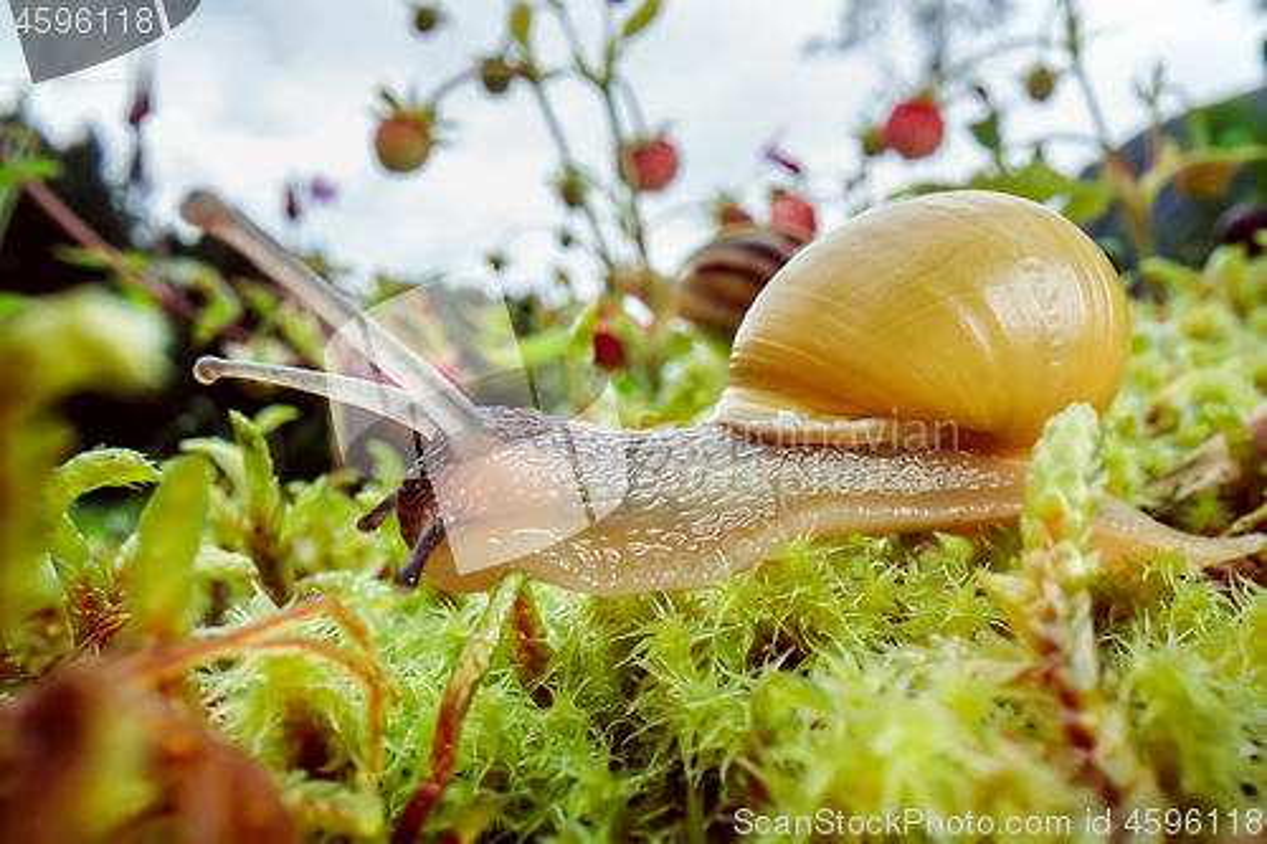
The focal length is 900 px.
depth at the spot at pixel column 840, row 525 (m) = 0.044
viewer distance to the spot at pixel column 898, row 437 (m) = 0.048
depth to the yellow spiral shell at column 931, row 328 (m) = 0.044
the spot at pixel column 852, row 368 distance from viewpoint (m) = 0.047
